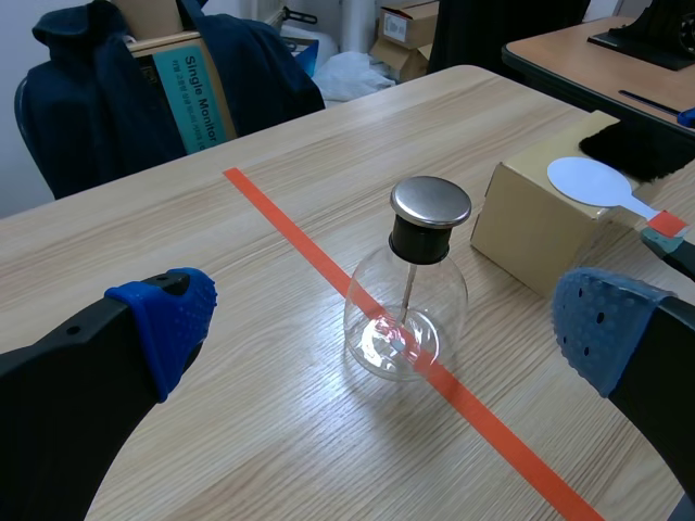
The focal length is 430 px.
the point at [128, 334]-to-point at [156, 161] depth gap	0.482 m
